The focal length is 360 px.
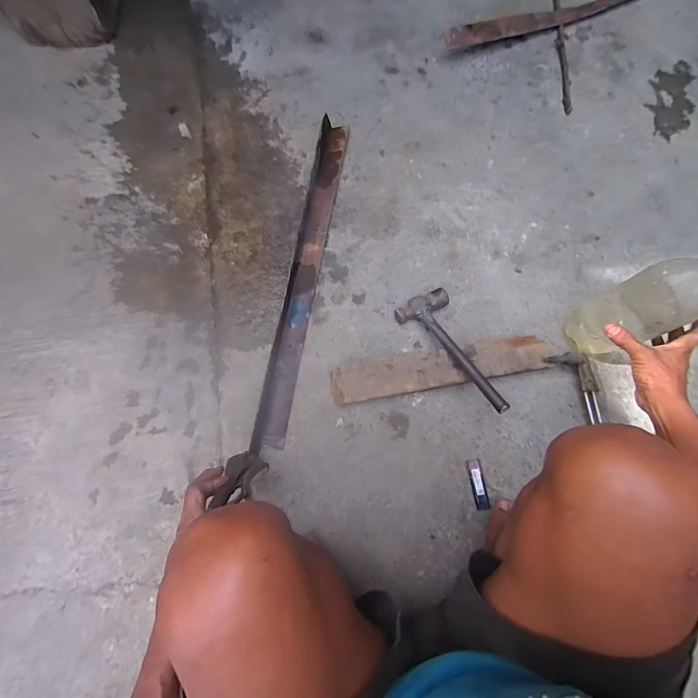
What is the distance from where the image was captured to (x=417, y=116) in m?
0.836

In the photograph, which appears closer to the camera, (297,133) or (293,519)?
(293,519)

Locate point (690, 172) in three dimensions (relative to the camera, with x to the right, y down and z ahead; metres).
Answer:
(0.751, -0.387, 0.787)

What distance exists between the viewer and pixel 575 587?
0.286 metres

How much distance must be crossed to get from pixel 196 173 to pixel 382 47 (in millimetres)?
560

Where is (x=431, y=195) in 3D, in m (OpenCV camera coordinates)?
(0.179, -0.334, 0.781)

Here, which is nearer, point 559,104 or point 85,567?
point 85,567

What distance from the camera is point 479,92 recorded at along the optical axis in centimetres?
85.3

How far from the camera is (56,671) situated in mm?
540

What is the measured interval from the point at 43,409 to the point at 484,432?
80.9 cm

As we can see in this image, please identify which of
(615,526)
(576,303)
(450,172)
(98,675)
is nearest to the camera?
(615,526)

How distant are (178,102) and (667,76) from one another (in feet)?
3.834

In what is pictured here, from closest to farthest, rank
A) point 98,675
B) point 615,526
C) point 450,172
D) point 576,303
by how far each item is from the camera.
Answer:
1. point 615,526
2. point 98,675
3. point 576,303
4. point 450,172

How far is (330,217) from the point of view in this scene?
770 mm

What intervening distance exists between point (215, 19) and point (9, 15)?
1.513ft

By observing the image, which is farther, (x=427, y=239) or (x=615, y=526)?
(x=427, y=239)

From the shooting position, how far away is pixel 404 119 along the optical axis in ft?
2.742

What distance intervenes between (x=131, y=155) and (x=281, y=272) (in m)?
0.461

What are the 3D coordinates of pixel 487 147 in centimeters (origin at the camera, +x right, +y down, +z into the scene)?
(31.3, -45.6, 81.0)

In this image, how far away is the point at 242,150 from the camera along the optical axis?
82.0 centimetres

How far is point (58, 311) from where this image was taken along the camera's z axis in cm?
70.9

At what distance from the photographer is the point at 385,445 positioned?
646 millimetres

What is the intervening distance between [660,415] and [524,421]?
0.207 m
